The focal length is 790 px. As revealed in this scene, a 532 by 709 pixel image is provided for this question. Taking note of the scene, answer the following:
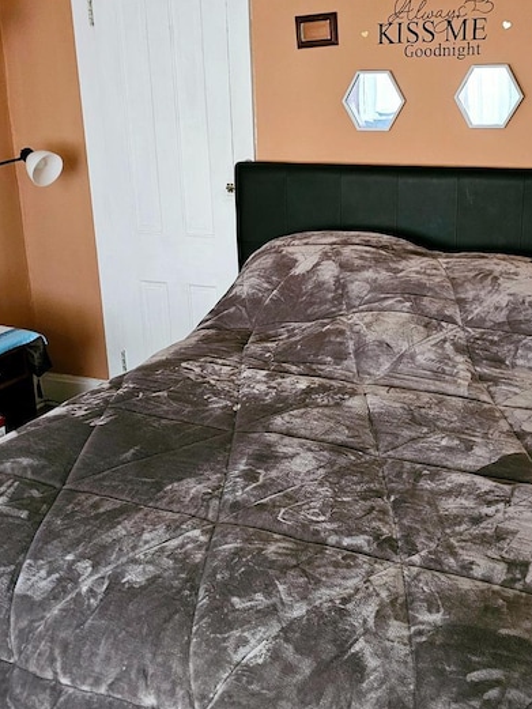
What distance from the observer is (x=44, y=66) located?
3362 millimetres

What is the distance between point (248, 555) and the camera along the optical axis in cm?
136

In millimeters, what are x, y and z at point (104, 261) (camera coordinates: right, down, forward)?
(-713, -412, 3533)

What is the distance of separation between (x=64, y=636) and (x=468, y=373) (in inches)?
48.5

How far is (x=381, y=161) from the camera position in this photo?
2.90 metres

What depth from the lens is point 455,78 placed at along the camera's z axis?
2.70 meters

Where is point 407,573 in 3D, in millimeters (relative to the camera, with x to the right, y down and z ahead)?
(230, 354, 1289)

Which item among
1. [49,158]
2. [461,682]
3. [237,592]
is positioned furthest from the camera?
[49,158]

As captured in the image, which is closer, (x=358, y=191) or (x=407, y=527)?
(x=407, y=527)

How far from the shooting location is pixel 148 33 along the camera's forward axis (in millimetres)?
3123

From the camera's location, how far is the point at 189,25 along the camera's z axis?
304cm

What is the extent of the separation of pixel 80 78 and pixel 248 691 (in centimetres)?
280

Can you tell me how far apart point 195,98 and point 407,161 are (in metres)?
0.90

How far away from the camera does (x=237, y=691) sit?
1148 millimetres

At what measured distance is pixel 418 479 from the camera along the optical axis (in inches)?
62.3

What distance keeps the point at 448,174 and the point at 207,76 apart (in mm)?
1047

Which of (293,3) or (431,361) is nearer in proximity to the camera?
(431,361)

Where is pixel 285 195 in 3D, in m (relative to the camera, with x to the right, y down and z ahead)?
(0.07, -0.62, 3.03)

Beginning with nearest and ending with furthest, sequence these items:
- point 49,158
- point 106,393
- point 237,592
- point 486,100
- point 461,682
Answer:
point 461,682 < point 237,592 < point 106,393 < point 486,100 < point 49,158

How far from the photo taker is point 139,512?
1.51 meters

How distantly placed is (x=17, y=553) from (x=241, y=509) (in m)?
0.40

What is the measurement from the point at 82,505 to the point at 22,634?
0.29 meters

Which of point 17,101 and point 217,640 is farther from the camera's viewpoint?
point 17,101
